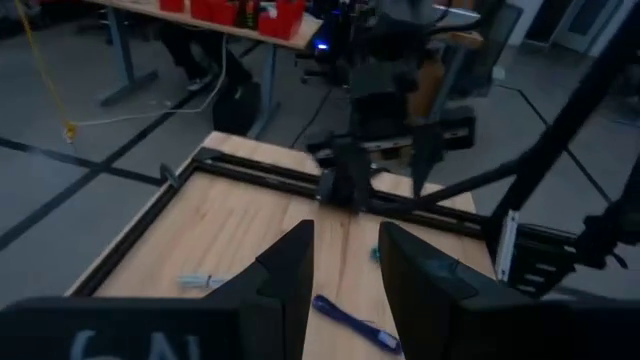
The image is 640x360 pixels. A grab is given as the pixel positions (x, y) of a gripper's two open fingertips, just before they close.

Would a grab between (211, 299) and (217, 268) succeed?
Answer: Yes

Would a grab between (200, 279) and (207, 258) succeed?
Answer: No

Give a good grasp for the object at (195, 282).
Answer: [[197, 294], [204, 272]]

